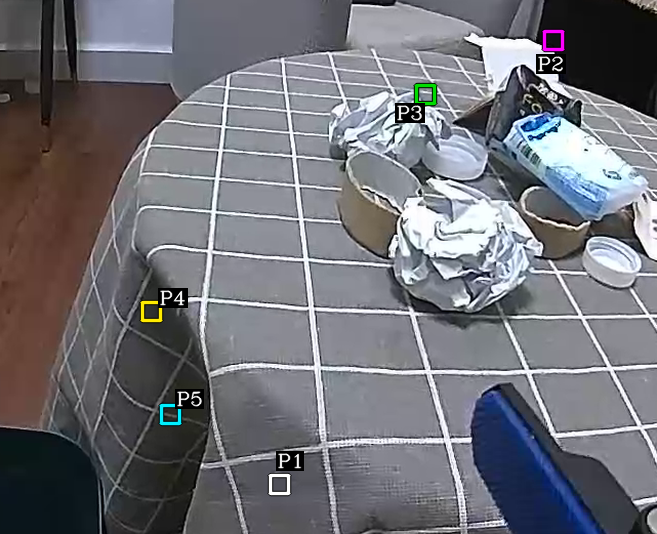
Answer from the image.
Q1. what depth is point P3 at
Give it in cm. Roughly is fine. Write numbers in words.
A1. Forty-seven centimetres.

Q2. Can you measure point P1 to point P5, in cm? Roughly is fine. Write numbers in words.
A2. Thirteen centimetres.

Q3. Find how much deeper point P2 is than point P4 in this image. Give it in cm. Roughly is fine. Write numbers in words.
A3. One hundred thirty-three centimetres.

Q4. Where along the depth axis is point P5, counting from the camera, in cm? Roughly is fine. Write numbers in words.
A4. Thirty-two centimetres.

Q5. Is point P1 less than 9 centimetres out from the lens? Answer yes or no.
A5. No.

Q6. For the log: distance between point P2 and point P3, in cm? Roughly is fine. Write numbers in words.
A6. One hundred thirty-seven centimetres.

